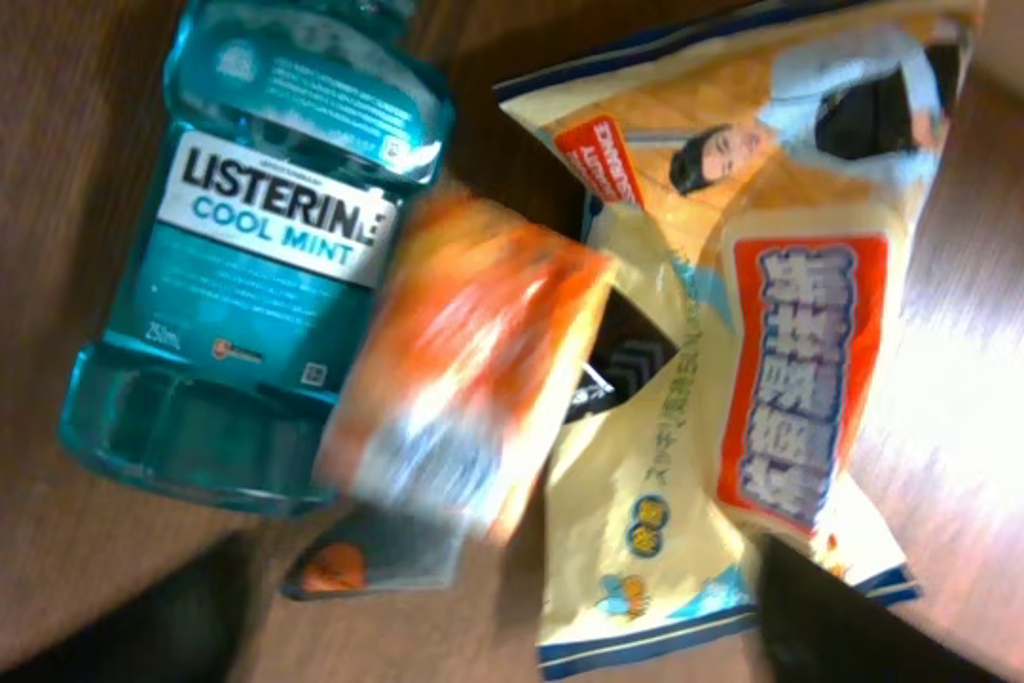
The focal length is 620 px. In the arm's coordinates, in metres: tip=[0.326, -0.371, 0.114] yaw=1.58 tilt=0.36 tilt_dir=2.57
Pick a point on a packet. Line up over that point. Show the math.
Packet: at (448, 416)
Where the gripper would land: (446, 441)
Offset right in the image ≈ 0.000 m
Offset up in the image ≈ 0.006 m
Image right, in the arm's axes = (cos(yaw), sin(yaw)) = (cos(1.58), sin(1.58)) = (-0.009, 1.000)
Image up, in the arm's axes = (-sin(yaw), cos(yaw)) = (-1.000, -0.009)
Move = offset right × image right + offset up × image up = 0.000 × (-0.009, 1.000) + 0.006 × (-1.000, -0.009) = (-0.006, 0.000) m
Goal = tip + move = (0.326, -0.371) + (-0.006, 0.000) = (0.320, -0.371) m
Distance to move = √((-0.006)² + 0.000²) = 0.006 m
Lined up to begin with (within 0.02 m)? 0.006 < 0.02, so yes
